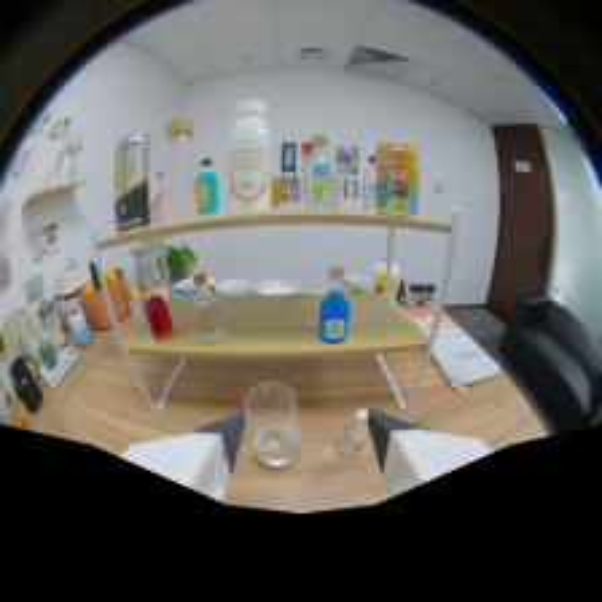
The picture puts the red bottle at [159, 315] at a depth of 30 centimeters.
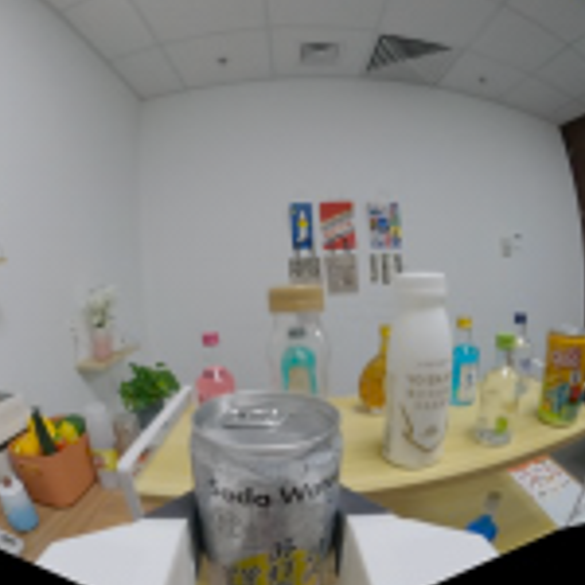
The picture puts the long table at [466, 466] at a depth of 22 centimeters.
